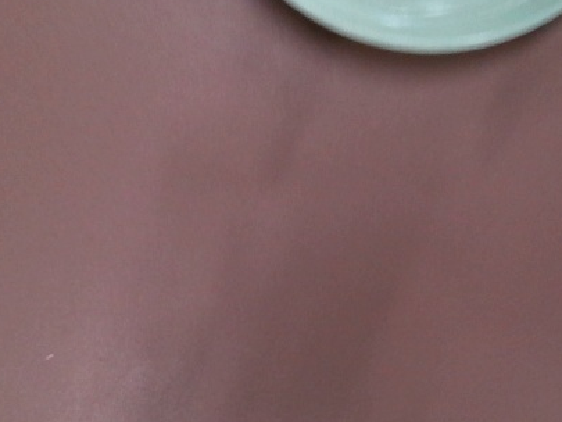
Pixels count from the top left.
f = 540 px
(1) Where along the depth axis is the point at <207, 147>, counting from the camera?
A. 164mm B. 249mm
Solution: B
(2) Where along the depth axis is the point at <559, 25>, counting from the camera?
A. 237mm B. 418mm C. 134mm
Solution: A
(3) Where along the depth axis is the point at <435, 278>, counting from the camera?
A. 394mm B. 117mm C. 175mm D. 263mm
Solution: D
(4) Where along the depth axis is the point at <435, 315>, counting from the camera?
A. 156mm B. 267mm
Solution: B
(5) Where along the depth axis is the point at <244, 340>, counting from the camera?
A. 269mm B. 141mm
Solution: A
